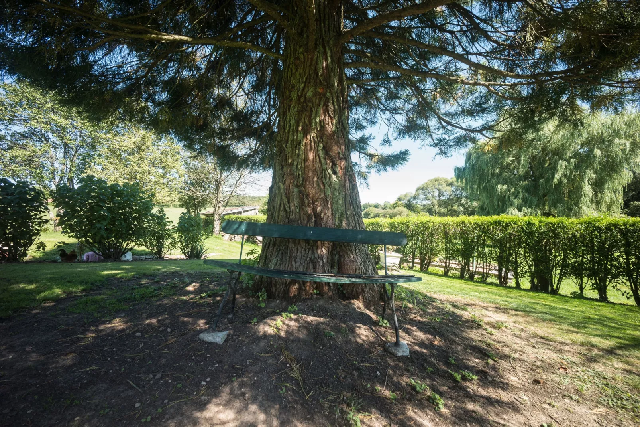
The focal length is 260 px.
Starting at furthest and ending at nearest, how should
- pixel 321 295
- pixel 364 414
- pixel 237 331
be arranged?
1. pixel 321 295
2. pixel 237 331
3. pixel 364 414

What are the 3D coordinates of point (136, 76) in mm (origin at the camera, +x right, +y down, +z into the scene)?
(-2852, -2132, 4031)

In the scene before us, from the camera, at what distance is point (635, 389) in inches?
80.0

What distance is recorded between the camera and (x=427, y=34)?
14.1ft

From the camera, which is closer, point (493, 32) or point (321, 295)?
point (321, 295)

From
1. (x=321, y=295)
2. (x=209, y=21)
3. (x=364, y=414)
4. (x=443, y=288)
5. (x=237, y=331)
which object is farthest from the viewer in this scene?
(x=443, y=288)

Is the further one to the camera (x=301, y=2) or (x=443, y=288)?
(x=443, y=288)

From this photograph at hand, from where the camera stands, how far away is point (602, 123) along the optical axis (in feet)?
43.3

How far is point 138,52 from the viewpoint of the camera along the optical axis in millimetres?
3812

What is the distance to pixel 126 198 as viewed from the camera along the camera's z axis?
6719 millimetres

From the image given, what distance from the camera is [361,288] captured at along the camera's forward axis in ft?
9.58

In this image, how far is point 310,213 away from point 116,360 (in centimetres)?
208

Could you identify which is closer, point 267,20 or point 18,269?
point 267,20

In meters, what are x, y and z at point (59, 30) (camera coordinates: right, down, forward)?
(-3.11, -2.18, 3.09)

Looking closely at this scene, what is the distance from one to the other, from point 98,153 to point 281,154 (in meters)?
24.4

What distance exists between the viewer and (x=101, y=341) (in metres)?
2.24

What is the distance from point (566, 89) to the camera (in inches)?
130

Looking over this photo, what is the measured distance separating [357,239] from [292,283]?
0.85 m

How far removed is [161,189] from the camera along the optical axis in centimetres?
2142

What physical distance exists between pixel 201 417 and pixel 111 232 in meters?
6.84

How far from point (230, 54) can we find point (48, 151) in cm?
2325

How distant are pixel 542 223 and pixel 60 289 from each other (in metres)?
9.21

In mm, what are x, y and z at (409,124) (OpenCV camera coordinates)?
(2013, -1995, 5824)
